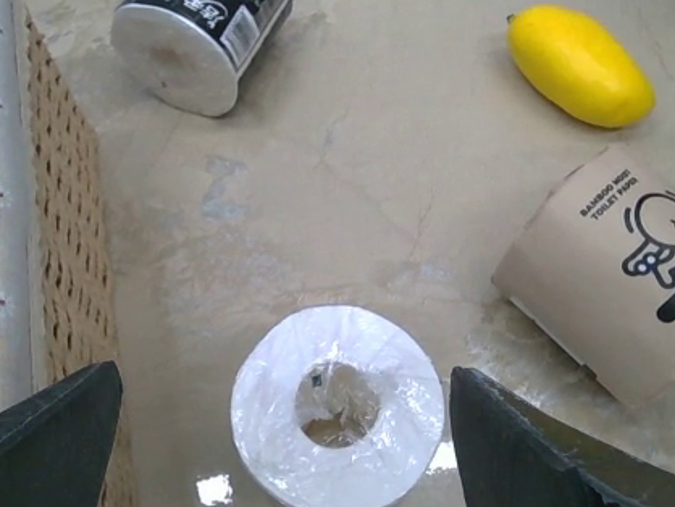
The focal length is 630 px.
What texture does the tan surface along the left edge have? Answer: Woven, with small gaps
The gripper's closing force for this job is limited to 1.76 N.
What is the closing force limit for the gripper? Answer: The closing force limit is 1.76 N.
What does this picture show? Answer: A gripper is over a white roll in clear plastic, with a paper-wrapped toilet roll, a yellow fruit, a can and a woven basket around it.
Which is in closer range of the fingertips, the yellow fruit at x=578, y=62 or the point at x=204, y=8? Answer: The point at x=204, y=8.
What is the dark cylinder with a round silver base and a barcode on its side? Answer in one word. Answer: Can
